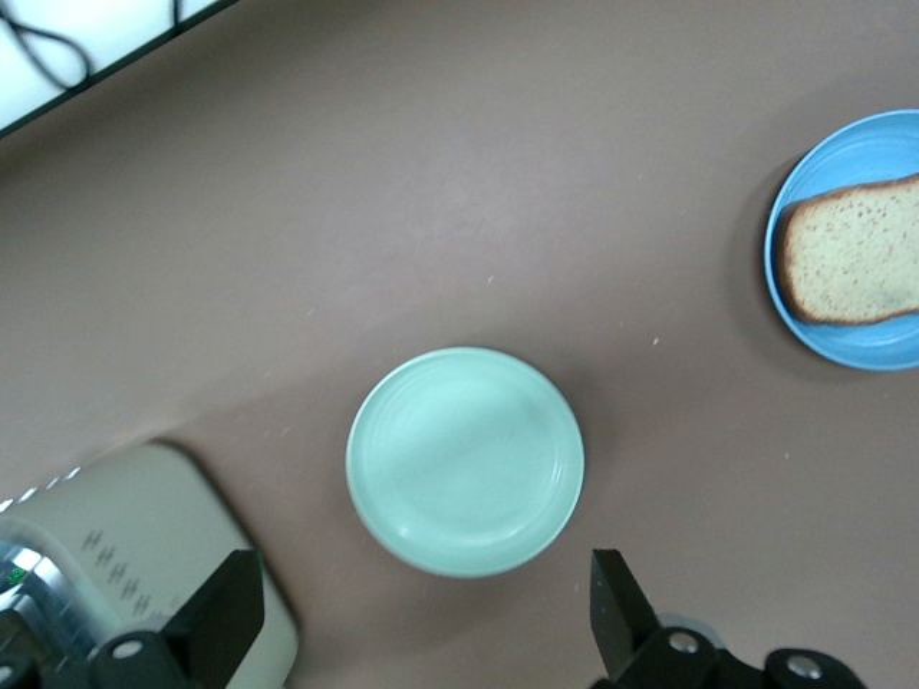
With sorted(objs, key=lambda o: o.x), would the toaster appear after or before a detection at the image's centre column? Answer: before
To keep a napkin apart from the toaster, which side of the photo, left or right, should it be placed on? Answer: right
